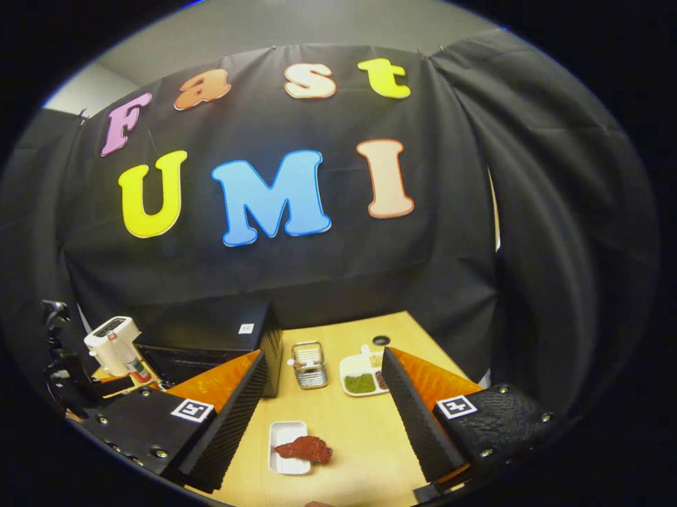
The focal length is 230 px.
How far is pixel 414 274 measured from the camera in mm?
767

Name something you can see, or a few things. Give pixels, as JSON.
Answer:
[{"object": "small white dish", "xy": [288, 432]}]

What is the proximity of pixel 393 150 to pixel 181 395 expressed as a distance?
829 millimetres

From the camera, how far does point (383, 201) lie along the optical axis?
2.349 ft

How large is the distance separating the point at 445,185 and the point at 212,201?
0.787 metres

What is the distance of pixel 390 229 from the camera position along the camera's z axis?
0.733 m

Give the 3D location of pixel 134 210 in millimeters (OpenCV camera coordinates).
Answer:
(-710, -179, 539)

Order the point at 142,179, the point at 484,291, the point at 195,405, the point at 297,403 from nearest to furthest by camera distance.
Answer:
the point at 195,405, the point at 297,403, the point at 142,179, the point at 484,291

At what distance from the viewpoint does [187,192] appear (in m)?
0.600

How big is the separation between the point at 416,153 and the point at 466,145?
22.7cm

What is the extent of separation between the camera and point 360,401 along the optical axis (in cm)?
39.8

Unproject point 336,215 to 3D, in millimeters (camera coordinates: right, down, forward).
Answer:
(-7, -134, 702)

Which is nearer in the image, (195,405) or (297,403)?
(195,405)

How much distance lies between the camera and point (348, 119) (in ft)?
2.140

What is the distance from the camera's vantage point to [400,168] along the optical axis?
0.704 m

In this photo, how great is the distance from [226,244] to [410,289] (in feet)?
2.137

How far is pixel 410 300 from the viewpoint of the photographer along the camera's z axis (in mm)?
781

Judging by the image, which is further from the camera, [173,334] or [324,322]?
[324,322]
